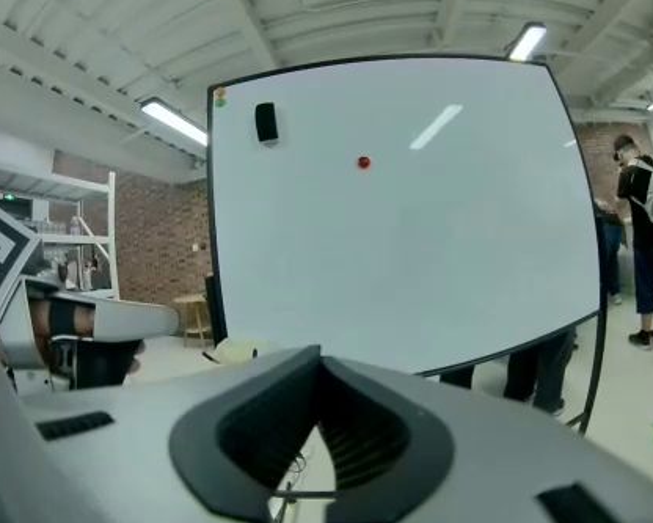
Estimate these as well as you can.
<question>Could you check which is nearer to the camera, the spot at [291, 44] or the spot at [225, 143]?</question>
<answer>spot at [225, 143]</answer>
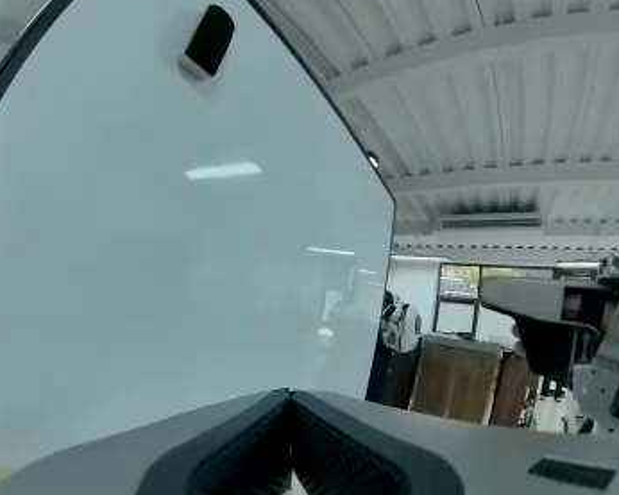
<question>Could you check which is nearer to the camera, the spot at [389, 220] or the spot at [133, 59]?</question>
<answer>spot at [133, 59]</answer>
